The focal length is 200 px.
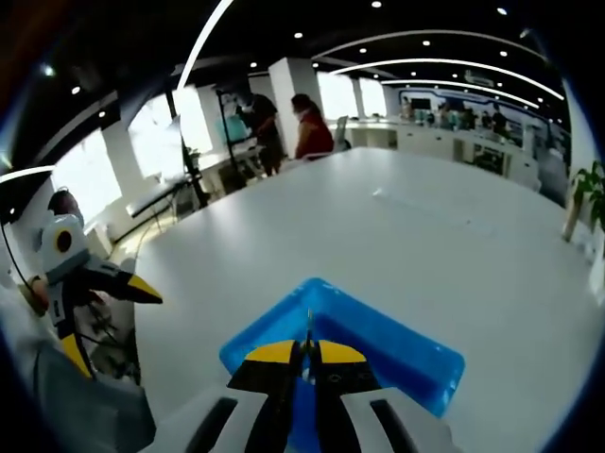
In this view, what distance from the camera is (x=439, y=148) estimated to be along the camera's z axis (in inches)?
70.97

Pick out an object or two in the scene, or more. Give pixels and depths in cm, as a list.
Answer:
- white table [378, 237]: 32.5 cm
- blue container [401, 352]: 14.4 cm

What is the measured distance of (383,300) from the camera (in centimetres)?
22.3

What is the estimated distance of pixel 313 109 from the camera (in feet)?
4.94

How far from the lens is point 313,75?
295.7 cm

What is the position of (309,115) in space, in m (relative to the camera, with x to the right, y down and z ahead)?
(0.043, -1.113, 1.490)

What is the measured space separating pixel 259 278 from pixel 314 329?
12.6cm

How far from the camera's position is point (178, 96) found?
2.60 m

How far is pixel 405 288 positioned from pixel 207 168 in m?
2.06

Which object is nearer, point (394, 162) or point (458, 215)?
point (458, 215)

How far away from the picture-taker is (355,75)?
4143 mm

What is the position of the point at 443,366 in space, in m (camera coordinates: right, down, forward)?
(0.112, 0.100, 0.108)

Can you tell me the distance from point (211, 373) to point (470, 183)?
784mm

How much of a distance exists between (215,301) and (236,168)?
1.84m

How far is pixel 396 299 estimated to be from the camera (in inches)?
8.59

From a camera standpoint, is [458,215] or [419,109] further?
[419,109]

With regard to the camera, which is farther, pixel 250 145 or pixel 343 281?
pixel 250 145

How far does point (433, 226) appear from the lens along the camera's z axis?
323 mm
